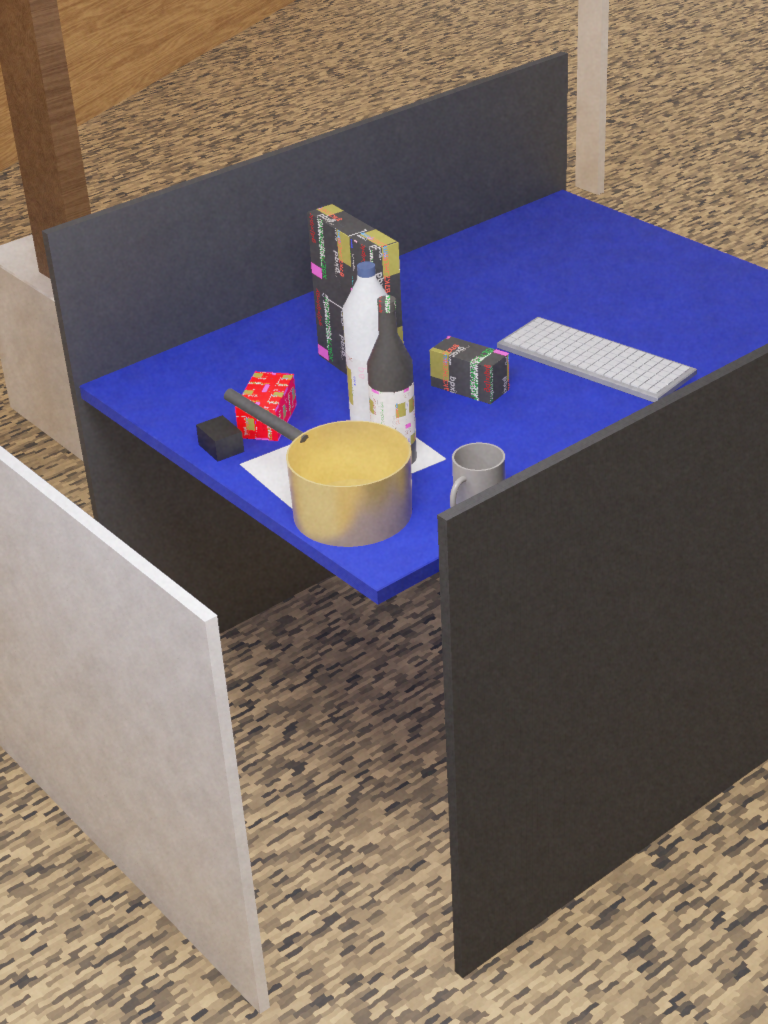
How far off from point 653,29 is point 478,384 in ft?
14.407

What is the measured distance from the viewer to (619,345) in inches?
120.43

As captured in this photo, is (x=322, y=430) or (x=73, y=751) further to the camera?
(x=73, y=751)

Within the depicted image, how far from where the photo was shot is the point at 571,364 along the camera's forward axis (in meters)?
3.010

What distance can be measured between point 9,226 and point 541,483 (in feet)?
11.739

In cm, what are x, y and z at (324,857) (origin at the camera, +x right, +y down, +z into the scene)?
(-11.0, 63.7, 301.5)

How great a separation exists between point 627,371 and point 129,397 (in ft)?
3.003

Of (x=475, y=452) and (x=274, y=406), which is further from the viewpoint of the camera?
(x=274, y=406)

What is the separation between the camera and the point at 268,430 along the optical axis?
2.856 m

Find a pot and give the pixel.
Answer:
(343,465)

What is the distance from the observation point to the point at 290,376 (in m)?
2.923

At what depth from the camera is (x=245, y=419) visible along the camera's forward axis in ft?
9.363

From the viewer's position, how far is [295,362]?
3.099 m

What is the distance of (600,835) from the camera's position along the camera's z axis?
9.417ft

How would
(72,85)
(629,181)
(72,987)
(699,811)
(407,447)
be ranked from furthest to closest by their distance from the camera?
(72,85)
(629,181)
(699,811)
(72,987)
(407,447)

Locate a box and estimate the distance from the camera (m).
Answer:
(269, 398), 2.861 m

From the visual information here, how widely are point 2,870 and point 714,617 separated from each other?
138.0 cm

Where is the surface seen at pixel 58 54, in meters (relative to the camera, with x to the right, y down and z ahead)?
(-0.726, -1.020, 3.646)

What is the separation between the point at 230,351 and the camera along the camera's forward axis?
3.149 meters
